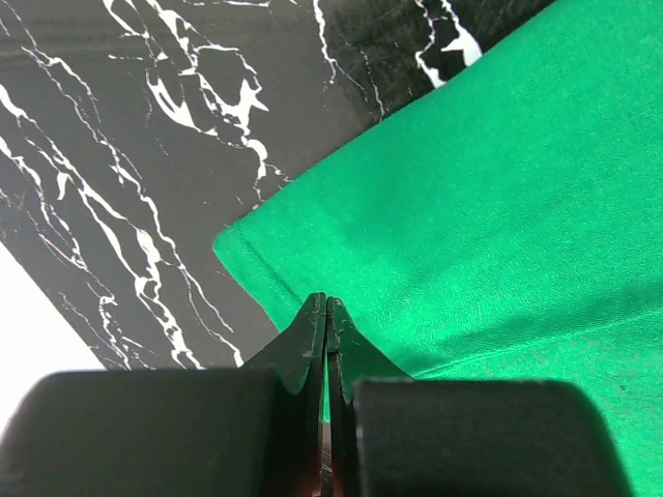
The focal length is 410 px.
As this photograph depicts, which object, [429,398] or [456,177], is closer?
[429,398]

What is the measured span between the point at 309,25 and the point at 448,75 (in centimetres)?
5.2

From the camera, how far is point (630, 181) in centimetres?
12.6

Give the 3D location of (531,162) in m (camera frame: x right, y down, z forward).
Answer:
(0.066, -0.030, 0.134)

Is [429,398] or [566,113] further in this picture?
[566,113]

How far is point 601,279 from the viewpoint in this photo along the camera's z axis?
0.472 feet

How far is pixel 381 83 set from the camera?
0.14 meters

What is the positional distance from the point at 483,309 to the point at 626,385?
6.3 centimetres

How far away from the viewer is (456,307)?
17.2 cm

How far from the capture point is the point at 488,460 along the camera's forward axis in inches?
1.37

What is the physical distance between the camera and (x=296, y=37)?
0.14 metres

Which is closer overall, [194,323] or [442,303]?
[442,303]

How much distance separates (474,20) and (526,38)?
0.054 feet

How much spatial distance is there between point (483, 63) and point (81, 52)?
17.7 centimetres

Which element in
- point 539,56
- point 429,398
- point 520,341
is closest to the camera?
point 429,398

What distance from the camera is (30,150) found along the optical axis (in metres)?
0.23

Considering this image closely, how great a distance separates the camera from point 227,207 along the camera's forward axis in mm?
196

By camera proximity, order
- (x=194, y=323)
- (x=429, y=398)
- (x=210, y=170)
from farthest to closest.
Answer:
(x=194, y=323) > (x=210, y=170) > (x=429, y=398)

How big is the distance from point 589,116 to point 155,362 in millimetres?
295

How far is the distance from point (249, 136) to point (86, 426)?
0.15m

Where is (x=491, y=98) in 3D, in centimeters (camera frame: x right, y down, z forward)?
(5.1, -4.9, 12.8)

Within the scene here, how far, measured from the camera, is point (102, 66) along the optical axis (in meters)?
0.18

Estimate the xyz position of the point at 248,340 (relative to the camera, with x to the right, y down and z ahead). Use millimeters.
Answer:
(-50, 52, 239)
